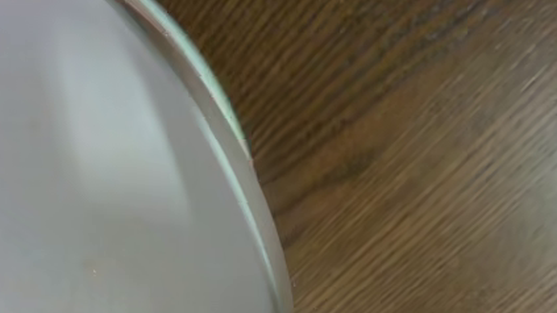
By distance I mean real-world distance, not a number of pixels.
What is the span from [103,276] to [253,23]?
3.41 inches

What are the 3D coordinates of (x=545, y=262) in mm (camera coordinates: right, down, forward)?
(86, 34, 132)

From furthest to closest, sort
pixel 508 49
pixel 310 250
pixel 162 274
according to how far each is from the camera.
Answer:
pixel 310 250 → pixel 508 49 → pixel 162 274

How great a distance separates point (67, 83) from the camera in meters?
0.10

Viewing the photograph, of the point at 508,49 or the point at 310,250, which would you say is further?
the point at 310,250

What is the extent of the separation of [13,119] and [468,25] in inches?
4.96

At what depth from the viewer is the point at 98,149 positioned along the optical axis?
10.4 cm

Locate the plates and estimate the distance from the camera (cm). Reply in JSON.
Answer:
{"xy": [45, 187], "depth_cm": 10.9}

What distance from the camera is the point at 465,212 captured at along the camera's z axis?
13.4cm

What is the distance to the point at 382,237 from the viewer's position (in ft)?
0.46

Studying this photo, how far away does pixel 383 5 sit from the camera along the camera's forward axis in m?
0.13

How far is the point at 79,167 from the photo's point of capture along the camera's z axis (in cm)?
10.5

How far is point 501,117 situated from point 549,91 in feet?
0.05

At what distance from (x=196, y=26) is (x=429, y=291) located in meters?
0.12

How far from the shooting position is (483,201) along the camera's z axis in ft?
0.43

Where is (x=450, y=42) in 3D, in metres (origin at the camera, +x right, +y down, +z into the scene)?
(0.051, -0.034, 0.128)

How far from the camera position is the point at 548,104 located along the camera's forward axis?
12.5 centimetres

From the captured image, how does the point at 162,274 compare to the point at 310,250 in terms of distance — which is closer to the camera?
the point at 162,274
